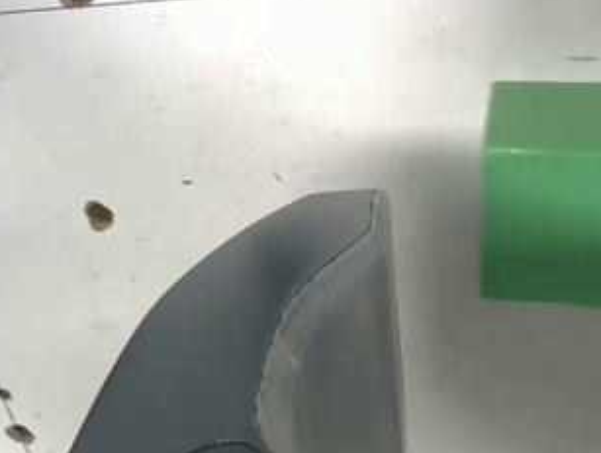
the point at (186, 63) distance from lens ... 8.1 inches
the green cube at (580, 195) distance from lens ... 6.0 inches
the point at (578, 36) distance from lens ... 6.9 inches
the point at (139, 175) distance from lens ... 9.0 inches
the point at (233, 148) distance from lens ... 8.5 inches
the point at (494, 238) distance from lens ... 6.4 inches
